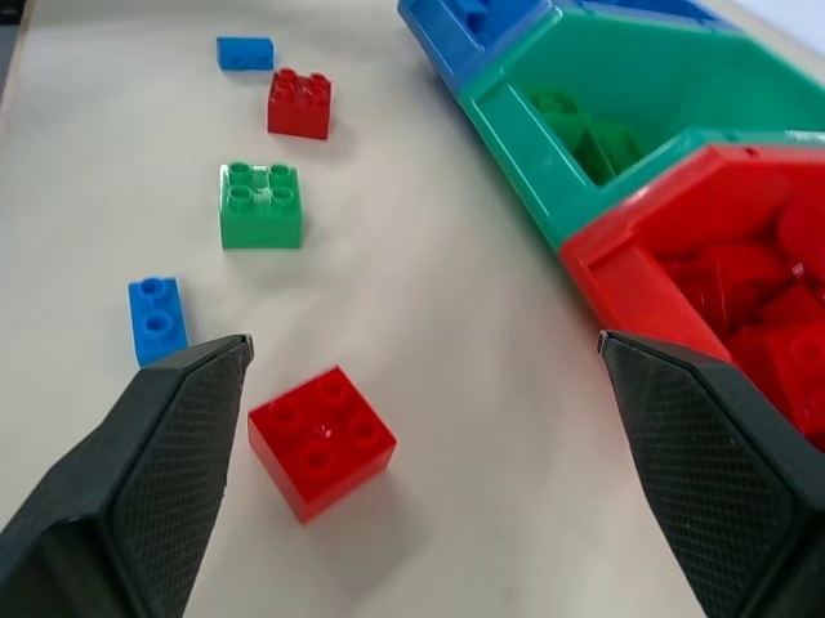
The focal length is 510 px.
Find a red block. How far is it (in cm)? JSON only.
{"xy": [299, 108], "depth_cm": 26.4}
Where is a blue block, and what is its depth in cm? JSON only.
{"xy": [159, 327], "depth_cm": 16.8}
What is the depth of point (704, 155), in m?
0.18
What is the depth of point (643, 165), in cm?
19.7
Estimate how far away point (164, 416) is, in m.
0.07
